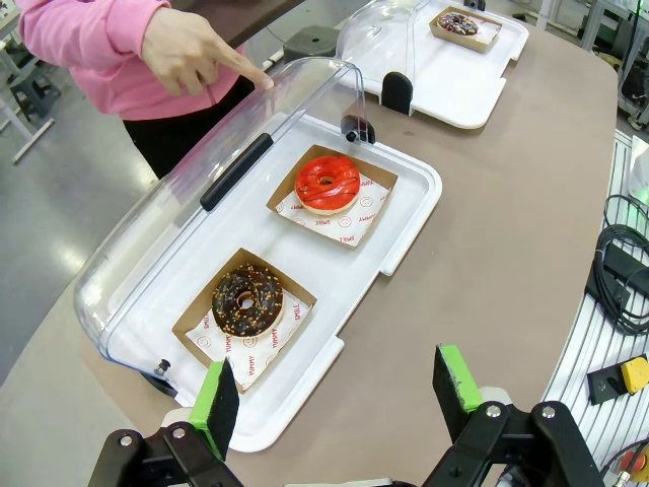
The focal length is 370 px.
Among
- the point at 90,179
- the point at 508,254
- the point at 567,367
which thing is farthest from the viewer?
the point at 90,179

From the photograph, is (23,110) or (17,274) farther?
(23,110)

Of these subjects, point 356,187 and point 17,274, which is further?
point 17,274

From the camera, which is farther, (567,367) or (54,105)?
(54,105)

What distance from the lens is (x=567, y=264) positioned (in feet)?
1.47

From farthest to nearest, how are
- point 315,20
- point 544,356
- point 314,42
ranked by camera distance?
point 315,20
point 314,42
point 544,356

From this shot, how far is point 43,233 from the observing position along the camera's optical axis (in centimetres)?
177.4

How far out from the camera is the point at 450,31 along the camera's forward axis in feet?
2.17

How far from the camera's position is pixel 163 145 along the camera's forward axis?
2.317 ft

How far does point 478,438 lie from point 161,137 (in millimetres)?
766

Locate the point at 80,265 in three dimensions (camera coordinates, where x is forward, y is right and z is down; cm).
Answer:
(163.7, -128.2, 9.0)

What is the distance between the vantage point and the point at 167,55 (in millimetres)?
338

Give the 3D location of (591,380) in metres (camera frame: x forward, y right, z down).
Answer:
(0.485, 0.464, 0.230)

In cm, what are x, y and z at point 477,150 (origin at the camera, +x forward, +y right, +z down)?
(55.1, 25.1, -16.0)

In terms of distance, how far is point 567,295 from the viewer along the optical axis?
428mm

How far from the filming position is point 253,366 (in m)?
0.42

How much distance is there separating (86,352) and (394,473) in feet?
1.54

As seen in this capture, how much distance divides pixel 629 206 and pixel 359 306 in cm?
70.1

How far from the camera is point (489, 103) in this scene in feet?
1.84

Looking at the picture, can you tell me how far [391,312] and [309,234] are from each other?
154mm

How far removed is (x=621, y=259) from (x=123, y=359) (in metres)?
0.85

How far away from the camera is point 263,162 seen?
0.57 metres

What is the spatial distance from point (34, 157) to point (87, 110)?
565mm
